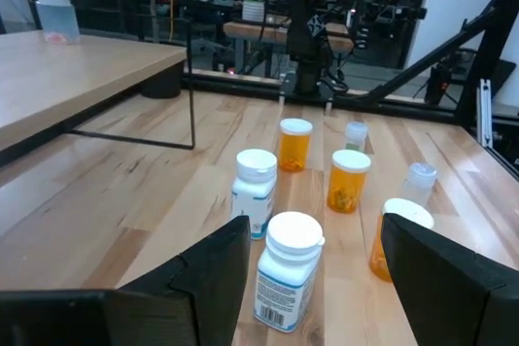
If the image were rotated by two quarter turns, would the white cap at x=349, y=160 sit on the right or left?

left

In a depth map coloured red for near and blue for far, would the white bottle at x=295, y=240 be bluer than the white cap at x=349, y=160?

no

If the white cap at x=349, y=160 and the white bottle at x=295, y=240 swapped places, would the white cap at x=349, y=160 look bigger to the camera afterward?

yes

